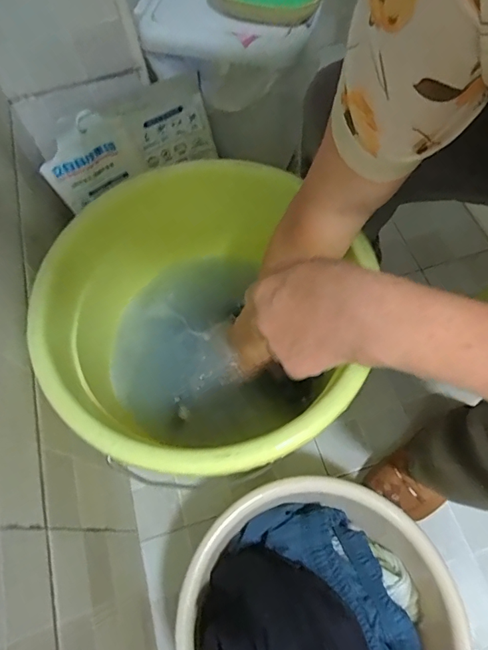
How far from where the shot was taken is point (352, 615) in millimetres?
503

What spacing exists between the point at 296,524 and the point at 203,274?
0.353 meters

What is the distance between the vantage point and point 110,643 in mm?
477

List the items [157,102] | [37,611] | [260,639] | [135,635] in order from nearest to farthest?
[37,611], [260,639], [135,635], [157,102]

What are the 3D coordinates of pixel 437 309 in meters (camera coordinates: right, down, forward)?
(0.108, -0.009, 0.244)

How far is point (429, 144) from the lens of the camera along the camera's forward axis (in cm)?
31.5

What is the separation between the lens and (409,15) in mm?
239

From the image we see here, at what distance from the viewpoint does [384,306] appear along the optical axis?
9.90 inches

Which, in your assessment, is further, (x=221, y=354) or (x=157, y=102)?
(x=157, y=102)

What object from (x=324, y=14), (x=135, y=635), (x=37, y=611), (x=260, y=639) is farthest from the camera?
(x=324, y=14)

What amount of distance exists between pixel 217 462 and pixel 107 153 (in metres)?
0.528

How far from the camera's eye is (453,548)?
1.998 feet

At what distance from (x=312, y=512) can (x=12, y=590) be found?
373 mm

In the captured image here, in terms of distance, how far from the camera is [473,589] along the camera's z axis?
588mm

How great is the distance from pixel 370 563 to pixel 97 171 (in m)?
0.685

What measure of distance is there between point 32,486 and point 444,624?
47.6cm

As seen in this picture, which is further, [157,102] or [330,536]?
[157,102]

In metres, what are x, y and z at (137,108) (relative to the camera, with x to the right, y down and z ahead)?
(-0.159, -0.323, 0.649)

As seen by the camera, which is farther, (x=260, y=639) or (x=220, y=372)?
(x=220, y=372)

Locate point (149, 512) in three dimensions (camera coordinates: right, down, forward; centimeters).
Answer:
(-14.2, 28.2, 65.8)

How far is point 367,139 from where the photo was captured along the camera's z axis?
1.022 feet

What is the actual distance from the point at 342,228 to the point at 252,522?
395 mm

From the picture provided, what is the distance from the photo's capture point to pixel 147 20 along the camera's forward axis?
2.081ft
